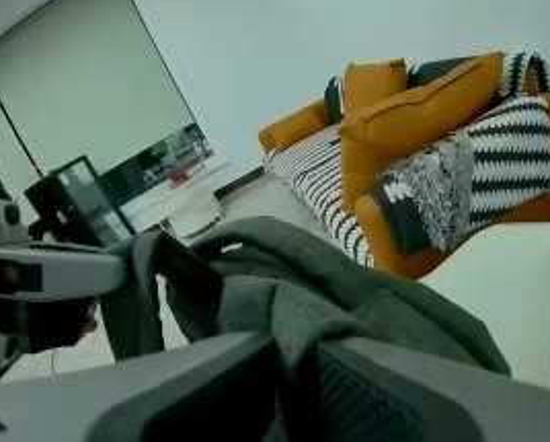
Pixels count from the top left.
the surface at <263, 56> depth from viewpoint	2784 mm.
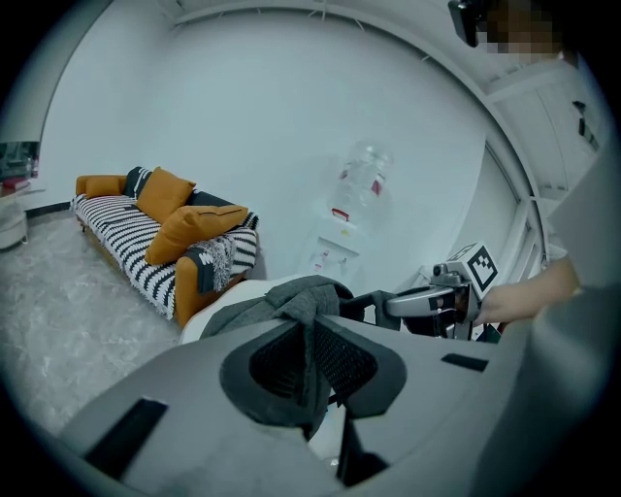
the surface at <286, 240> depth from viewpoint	1119 mm.
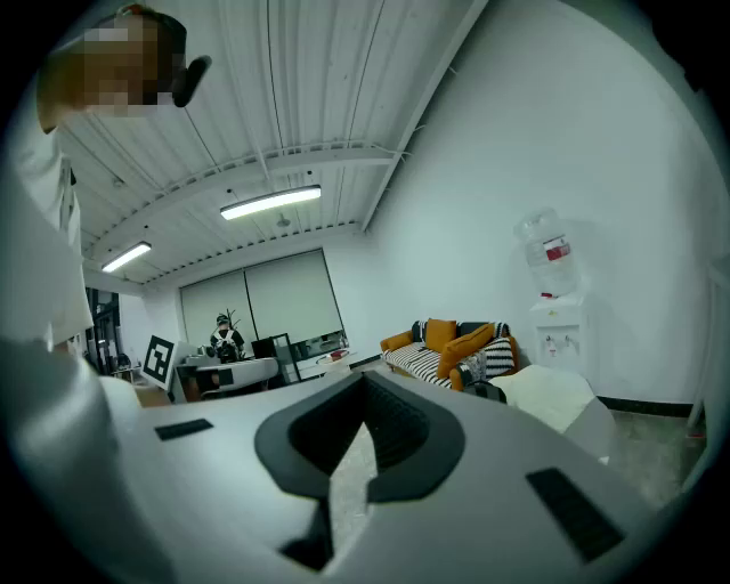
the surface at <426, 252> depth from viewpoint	2202 mm.
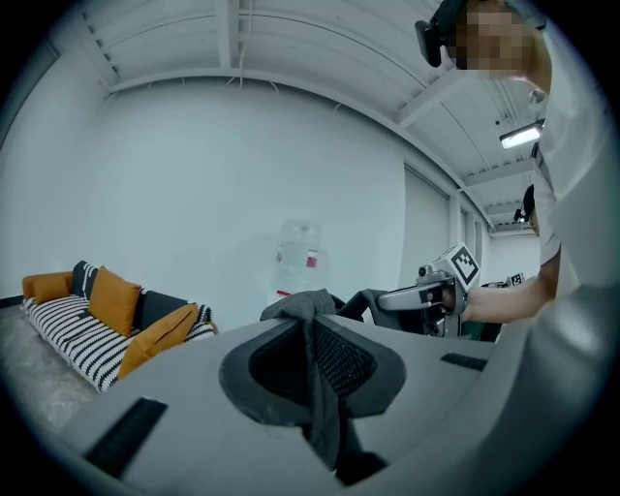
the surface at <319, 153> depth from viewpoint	1255 mm.
